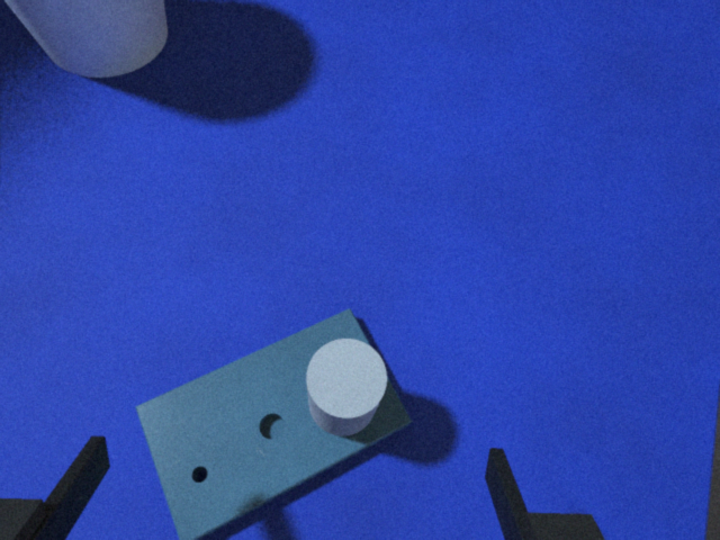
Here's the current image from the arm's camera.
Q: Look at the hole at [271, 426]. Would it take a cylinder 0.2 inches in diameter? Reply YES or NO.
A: YES
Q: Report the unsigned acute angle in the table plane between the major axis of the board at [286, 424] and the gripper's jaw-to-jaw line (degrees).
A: 29
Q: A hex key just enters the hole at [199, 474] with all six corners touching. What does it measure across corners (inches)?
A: 0.2
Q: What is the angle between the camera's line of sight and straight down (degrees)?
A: 27
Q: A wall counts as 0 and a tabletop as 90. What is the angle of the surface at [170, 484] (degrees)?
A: 90
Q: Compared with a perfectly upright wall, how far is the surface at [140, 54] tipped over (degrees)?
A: 8
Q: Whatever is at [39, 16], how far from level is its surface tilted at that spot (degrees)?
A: 82
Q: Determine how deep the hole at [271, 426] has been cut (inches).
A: 0.2
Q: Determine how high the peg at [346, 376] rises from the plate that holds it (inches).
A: 1.3
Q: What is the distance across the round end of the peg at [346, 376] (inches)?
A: 1.0
